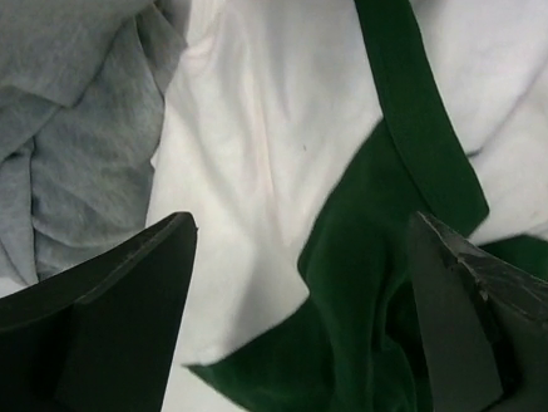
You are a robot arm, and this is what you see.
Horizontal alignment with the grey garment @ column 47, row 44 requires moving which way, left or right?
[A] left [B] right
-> A
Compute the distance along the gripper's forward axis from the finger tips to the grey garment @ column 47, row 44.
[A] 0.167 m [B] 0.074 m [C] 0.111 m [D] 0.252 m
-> C
